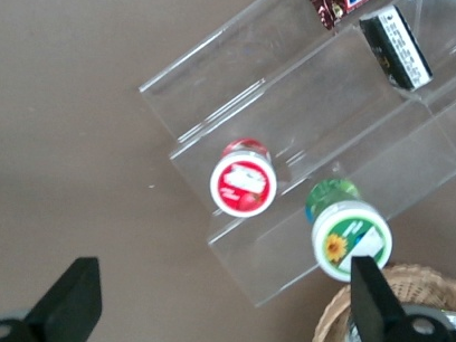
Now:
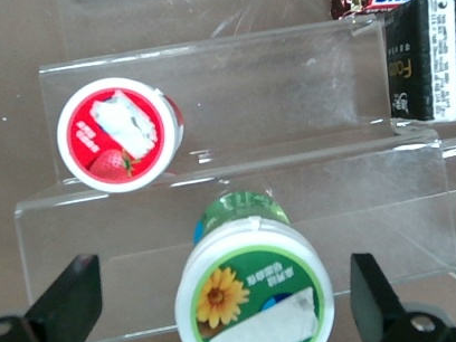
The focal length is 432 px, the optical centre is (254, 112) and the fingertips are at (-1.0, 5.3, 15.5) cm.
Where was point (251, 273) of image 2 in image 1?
[343, 231]
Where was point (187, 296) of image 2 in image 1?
[320, 253]
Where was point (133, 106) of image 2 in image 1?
[245, 168]
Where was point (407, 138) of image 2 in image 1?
[403, 106]
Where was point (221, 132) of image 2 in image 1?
[291, 140]
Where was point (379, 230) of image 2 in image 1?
[409, 166]
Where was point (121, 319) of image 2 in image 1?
[287, 273]
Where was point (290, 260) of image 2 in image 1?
[358, 219]
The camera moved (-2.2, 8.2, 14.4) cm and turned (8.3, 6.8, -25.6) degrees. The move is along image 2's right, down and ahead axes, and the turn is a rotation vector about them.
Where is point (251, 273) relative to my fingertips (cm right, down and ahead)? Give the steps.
Same point in image 1: (343, 231)
Lens distortion: small
Without the rotation = (343, 231) rotated by (-8.3, -6.8, 25.6) degrees = (219, 315)
Parallax in y = 315 - 273 = 42 px
Pixels from centre = 315 - 112 = 203 px
Depth = (focal length * move down - pixels from centre * move ahead) / parallax = (432 * 8.2 - 203 * 14.4) / 42 = (3542.4 - 2923.2) / 42 = 619.2 / 42 = 14.7 cm
Right of the camera = (x - centre x) * depth / focal length = (251 - 254) * 14.7 / 432 = -0.1 cm
Down from the camera = (y - centre y) * depth / focal length = (273 - 112) * 14.7 / 432 = 5.5 cm
From the fingertips = (right, down, depth) - fingertips = (-0.1, 5.5, 14.7) - (-1.0, 5.3, 15.5) = (0.9, 0.2, -0.8) cm
Would closing now pinch that exact spot? yes
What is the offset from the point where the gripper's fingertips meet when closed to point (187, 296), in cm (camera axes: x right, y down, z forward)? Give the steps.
Same point in image 1: (320, 253)
Lens distortion: small
Without the rotation = (320, 253) rotated by (-8.3, -6.8, 25.6) degrees = (187, 328)
Parallax in y = 328 - 296 = 32 px
Pixels from centre = 328 - 112 = 216 px
Depth = (focal length * move down - pixels from centre * move ahead) / parallax = (432 * 8.2 - 216 * 14.4) / 32 = (3542.4 - 3110.4) / 32 = 432 / 32 = 13.5 cm
Right of the camera = (x - centre x) * depth / focal length = (187 - 254) * 13.5 / 432 = -2.1 cm
Down from the camera = (y - centre y) * depth / focal length = (296 - 112) * 13.5 / 432 = 5.8 cm
From the fingertips = (right, down, depth) - fingertips = (-2.1, 5.8, 13.5) - (-1.0, 5.3, 15.5) = (-1.1, 0.5, -2.0) cm
Would closing now pinch that exact spot? yes
